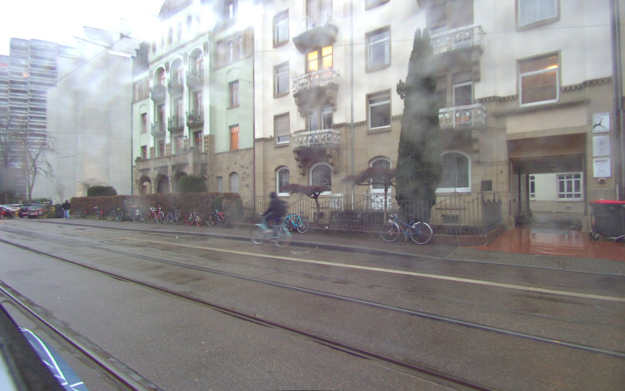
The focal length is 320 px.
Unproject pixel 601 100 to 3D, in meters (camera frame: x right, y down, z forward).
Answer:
(11.20, -3.48, 12.37)

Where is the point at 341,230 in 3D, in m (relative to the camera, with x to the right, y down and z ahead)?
(1.31, 1.36, 12.60)

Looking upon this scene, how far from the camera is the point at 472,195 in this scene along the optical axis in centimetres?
1491

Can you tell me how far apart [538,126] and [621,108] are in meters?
2.57

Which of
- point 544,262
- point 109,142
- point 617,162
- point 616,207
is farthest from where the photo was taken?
point 109,142

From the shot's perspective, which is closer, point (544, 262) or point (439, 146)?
point (544, 262)

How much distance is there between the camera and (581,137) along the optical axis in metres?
13.4

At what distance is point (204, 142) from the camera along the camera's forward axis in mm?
27249

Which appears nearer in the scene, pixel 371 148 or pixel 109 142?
pixel 371 148

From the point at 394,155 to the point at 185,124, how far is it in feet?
65.3

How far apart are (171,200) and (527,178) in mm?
25367

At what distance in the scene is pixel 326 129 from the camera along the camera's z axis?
2090 cm

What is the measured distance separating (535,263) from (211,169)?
2370cm

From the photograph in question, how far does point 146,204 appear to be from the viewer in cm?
2229

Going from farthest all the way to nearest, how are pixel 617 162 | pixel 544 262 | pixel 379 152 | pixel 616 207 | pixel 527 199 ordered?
pixel 527 199 > pixel 379 152 > pixel 617 162 > pixel 616 207 > pixel 544 262

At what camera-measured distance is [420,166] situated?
36.9 ft

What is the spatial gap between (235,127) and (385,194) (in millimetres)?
15355

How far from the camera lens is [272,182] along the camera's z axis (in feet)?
76.4

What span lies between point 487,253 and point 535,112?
26.6 feet

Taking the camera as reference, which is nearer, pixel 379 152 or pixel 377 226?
pixel 377 226

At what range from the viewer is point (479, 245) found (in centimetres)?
1002

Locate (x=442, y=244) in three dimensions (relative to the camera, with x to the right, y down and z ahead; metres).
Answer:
(4.27, 1.55, 10.29)

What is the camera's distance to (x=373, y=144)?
60.6 feet
